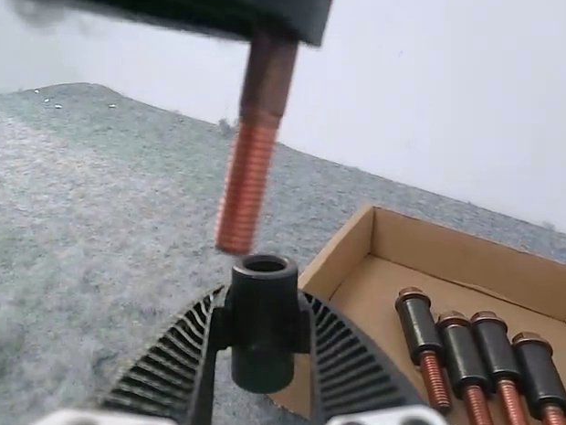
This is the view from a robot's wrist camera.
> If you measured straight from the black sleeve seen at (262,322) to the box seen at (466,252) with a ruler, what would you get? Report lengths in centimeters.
20.4
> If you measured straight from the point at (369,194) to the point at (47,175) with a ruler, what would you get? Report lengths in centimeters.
30.4
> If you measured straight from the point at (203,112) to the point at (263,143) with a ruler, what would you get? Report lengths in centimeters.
51.8
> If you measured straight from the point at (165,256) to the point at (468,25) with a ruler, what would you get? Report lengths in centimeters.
32.7
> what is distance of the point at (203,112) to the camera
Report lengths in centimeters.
57.5
